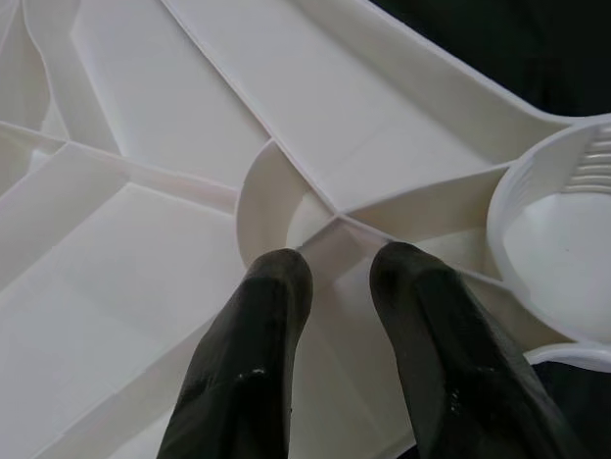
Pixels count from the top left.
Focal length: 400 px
Query: How much deeper does the spot at pixel 262,75 sit in the image than the spot at pixel 564,132? Answer in a sentence.
Result: With the spot at pixel 564,132 set to zero depth, the spot at pixel 262,75 sits at 7.2 cm.
Query: Depth of the spot at pixel 261,266 from the viewer? Tell me briefly.
Result: The spot at pixel 261,266 sits 8.3 cm from the camera.
Query: Say how far the spot at pixel 585,134 is from the spot at pixel 322,191. Answer in a sentence.
Result: The Euclidean distance from the spot at pixel 585,134 to the spot at pixel 322,191 measures 7.2 cm.
Query: Estimate the camera's range to the spot at pixel 585,134. Answer in a sentence.
Result: From the lens, the spot at pixel 585,134 is about 9.5 cm away.
Query: ok so the spot at pixel 332,58 and the spot at pixel 322,191, which one is further away from the camera in this shot
Answer in a sentence.
Result: Checking the spot at pixel 332,58 against the spot at pixel 322,191, the farther from the camera turns out to be the spot at pixel 332,58.
Query: what is distance between the spot at pixel 332,58 and the spot at pixel 261,266
Answer in a sentence.
Result: The spot at pixel 261,266 lies at a distance from the spot at pixel 332,58 of about 11.6 cm.
